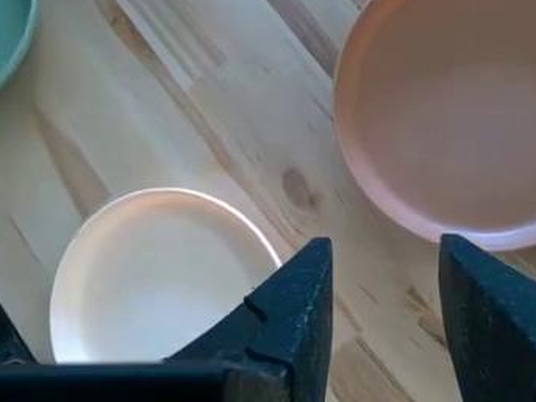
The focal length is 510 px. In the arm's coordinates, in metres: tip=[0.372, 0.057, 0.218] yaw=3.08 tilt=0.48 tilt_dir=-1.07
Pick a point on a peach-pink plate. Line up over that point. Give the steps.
Peach-pink plate: pixel (494, 93)
Spot straight below the gripper: (451, 215)
Error right in the picture ≈ 0.027 m
Error up in the picture ≈ 0.078 m
Picture right, in the arm's axes = (cos(yaw), sin(yaw)) = (cos(3.08), sin(3.08)) = (-0.998, 0.062)
Picture up, in the arm's axes = (-sin(yaw), cos(yaw)) = (-0.062, -0.998)
Move = error right × picture right + error up × picture up = 0.027 × (-0.998, 0.062) + 0.078 × (-0.062, -0.998) = (-0.032, -0.076) m
Target = tip + move = (0.372, 0.057) + (-0.032, -0.076) = (0.340, -0.019) m
Length of the move = √((-0.032)² + (-0.076)²) = 0.082 m
Lined up before the move (within 0.02 m)? 0.082 ≥ 0.02, so no
